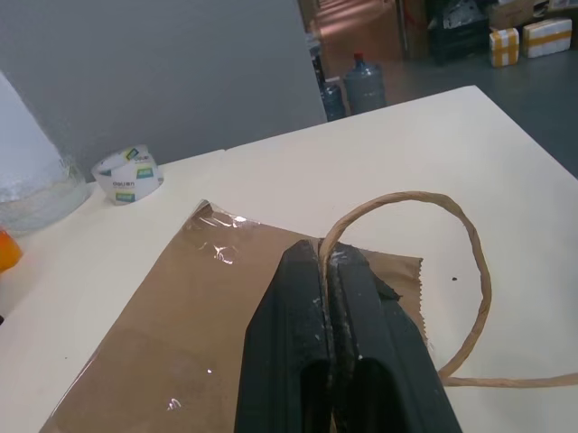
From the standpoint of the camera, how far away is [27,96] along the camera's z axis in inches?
26.33

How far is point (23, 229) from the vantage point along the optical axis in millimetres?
536

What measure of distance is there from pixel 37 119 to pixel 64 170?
16.6 cm

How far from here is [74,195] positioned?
0.570 meters

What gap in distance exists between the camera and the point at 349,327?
0.063m

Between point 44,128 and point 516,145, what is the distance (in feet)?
2.610

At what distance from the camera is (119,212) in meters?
0.508

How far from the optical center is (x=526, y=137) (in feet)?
1.163

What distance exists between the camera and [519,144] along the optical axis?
13.69 inches

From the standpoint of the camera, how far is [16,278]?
1.443ft

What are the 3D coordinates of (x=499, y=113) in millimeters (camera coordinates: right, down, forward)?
(244, -124, 410)

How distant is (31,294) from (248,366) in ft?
1.448

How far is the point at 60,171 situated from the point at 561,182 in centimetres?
71.6

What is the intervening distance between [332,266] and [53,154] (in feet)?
2.666

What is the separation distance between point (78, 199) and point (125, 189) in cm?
12.7

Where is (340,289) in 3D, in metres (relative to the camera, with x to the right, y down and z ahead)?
(0.010, 0.014, 0.071)

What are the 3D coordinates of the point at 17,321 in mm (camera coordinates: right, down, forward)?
(-276, 104, 360)

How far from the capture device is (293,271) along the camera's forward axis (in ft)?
0.247
